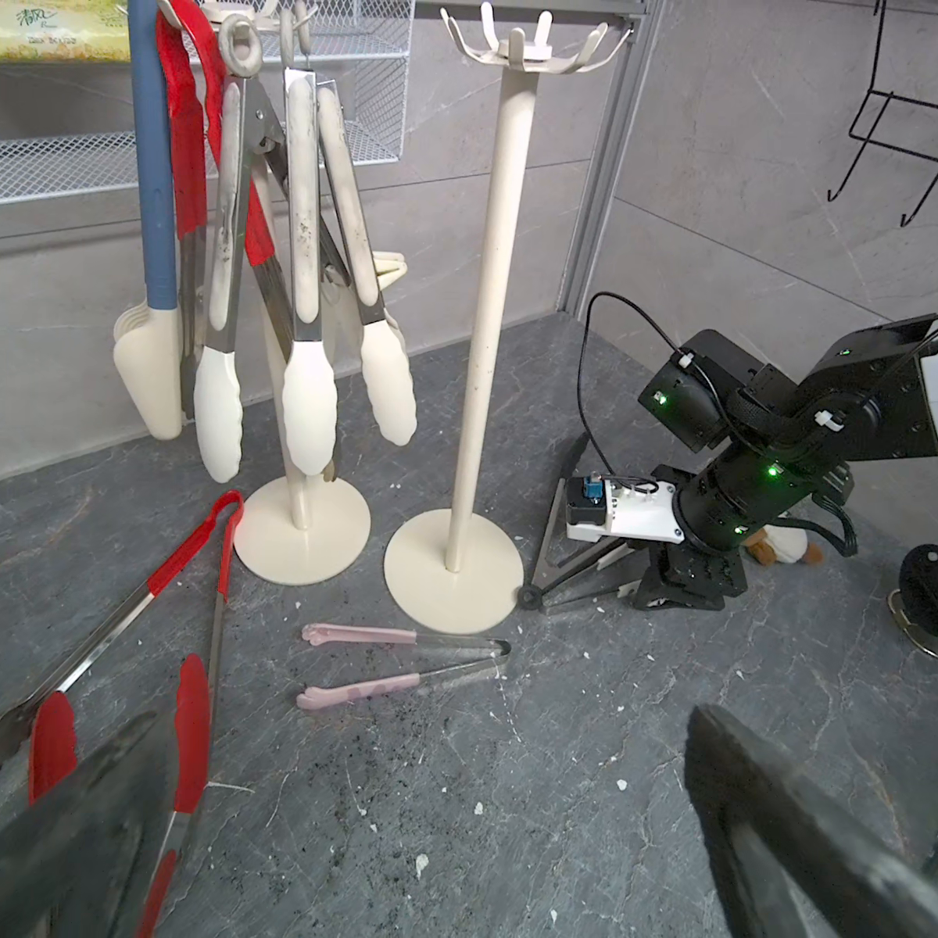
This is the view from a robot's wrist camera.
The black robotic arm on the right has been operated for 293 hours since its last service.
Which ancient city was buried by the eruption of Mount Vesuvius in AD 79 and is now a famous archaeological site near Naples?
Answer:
Pompeii
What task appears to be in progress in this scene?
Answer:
Hanging tongs on a stand
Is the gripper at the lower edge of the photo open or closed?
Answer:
It is open.
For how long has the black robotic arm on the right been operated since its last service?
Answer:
It has been operated for 293 hours since its last service.
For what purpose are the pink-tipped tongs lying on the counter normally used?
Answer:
They are normally used for gripping and lifting food.
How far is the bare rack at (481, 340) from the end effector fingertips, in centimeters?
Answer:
About 30.5 centimeters from the bare rack at (481, 340).
